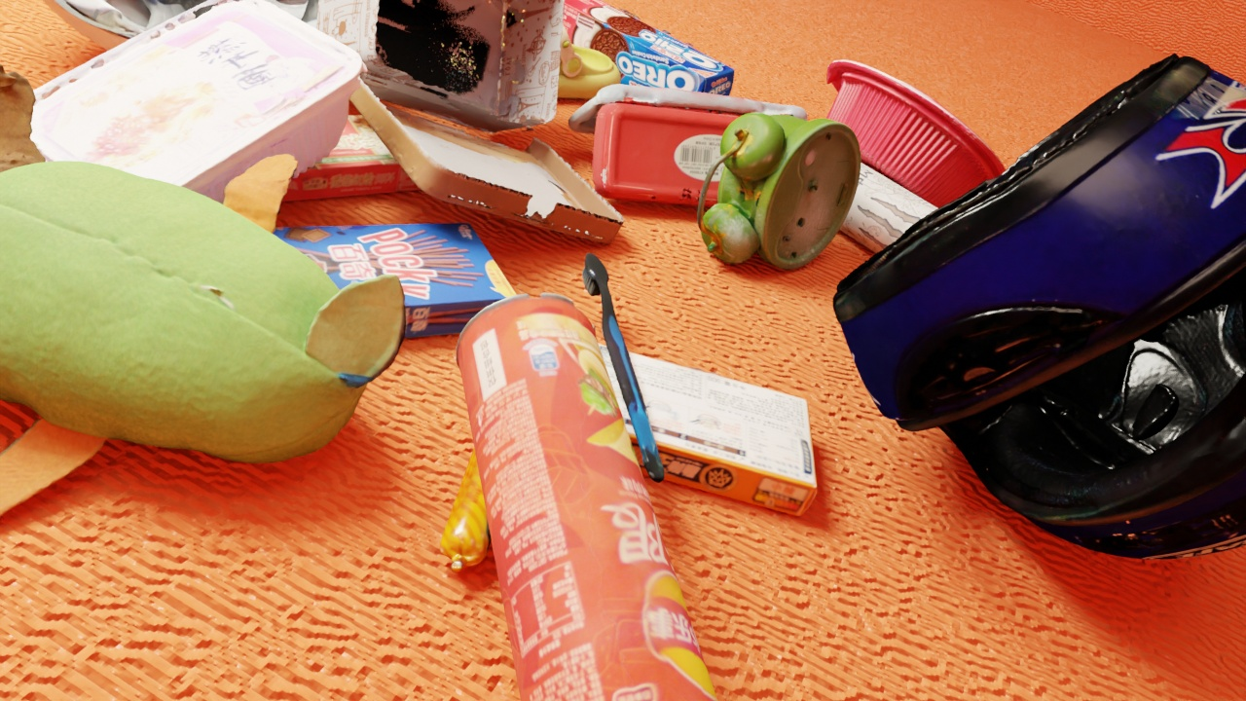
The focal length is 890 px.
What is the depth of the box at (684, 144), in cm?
75.9
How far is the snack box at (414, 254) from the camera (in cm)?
52.0
